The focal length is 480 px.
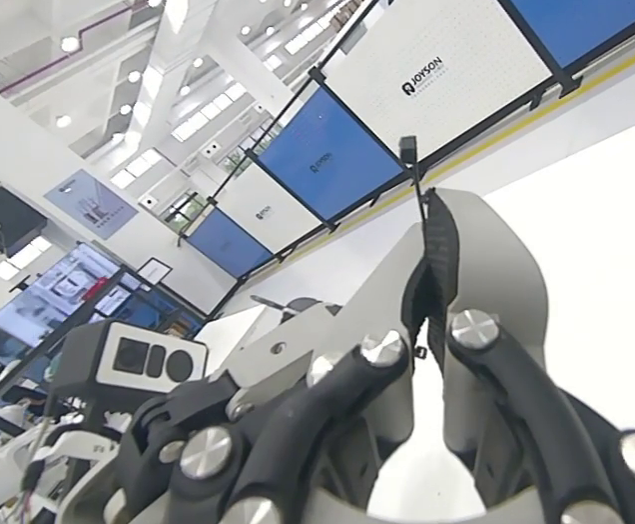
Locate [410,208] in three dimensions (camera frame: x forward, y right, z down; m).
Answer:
(2.797, 0.628, -0.349)

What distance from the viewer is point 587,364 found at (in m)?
0.269

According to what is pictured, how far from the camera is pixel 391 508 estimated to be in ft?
1.132

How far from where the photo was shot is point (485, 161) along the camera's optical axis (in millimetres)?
2348

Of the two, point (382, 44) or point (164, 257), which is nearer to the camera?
point (382, 44)

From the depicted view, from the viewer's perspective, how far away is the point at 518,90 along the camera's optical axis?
2.279m

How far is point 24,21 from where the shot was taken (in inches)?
246.53

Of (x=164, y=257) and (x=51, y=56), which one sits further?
(x=51, y=56)

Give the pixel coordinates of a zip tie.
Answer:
(411,165)

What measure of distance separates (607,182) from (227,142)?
7284 millimetres

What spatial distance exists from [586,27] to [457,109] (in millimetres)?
868

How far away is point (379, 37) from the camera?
2531mm

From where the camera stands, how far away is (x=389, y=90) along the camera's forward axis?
2.757 metres

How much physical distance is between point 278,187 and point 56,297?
2510mm

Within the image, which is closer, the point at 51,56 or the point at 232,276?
the point at 232,276

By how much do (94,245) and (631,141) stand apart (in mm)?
5685

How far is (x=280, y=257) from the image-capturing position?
15.849 ft

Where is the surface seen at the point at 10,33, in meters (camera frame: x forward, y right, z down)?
(6.272, -3.508, -2.771)
